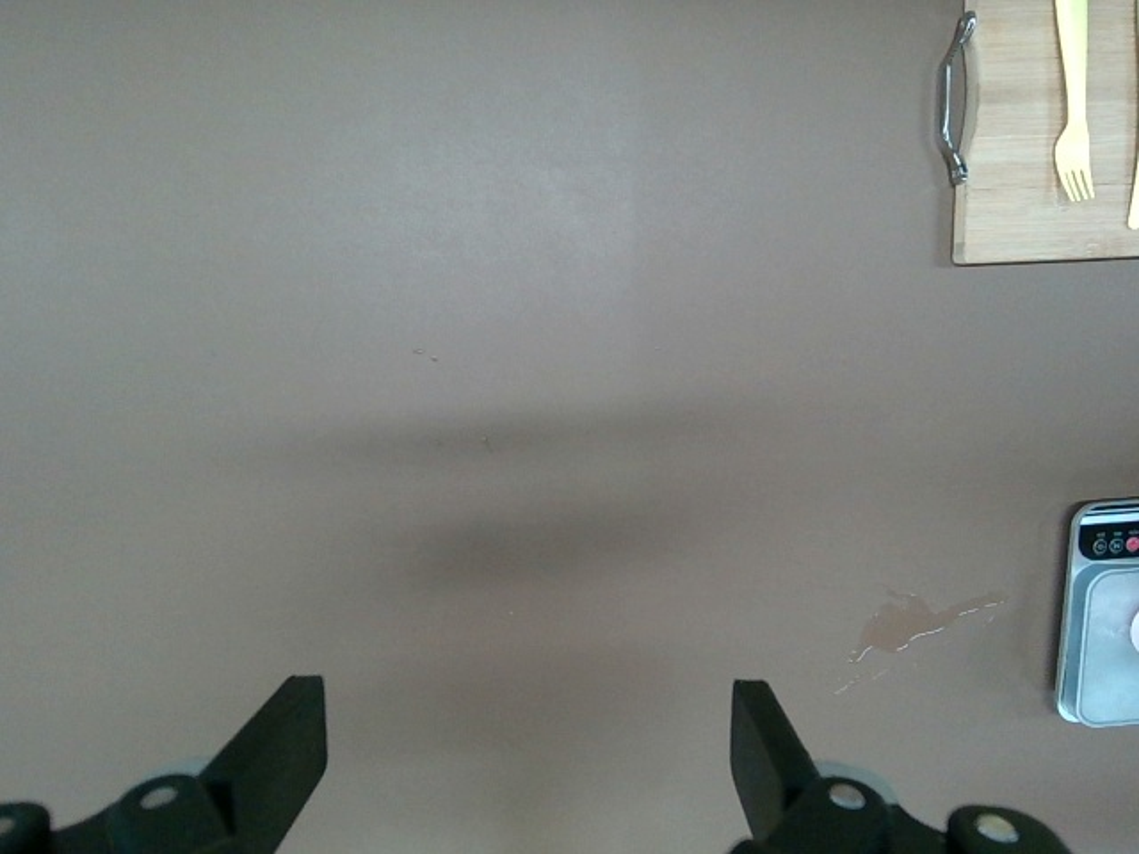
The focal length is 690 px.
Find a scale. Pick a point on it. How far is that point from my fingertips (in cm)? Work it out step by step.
Where the fingertips would meet: pixel (531, 695), depth ~ 16.4 cm
Scale: pixel (1097, 666), depth ~ 58.5 cm
Ahead = object depth - fingertip depth = 58.5 - 16.4 = 42.1 cm
Right of the fingertips ~ 45.7 cm
Down from the fingertips ~ 13.6 cm
Total distance = sqrt(ahead**2 + right**2 + down**2) = sqrt(42.1**2 + 45.7**2 + 13.6**2) = 63.6 cm
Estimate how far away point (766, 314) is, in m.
0.54
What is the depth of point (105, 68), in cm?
46.8
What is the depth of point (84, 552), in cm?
53.3
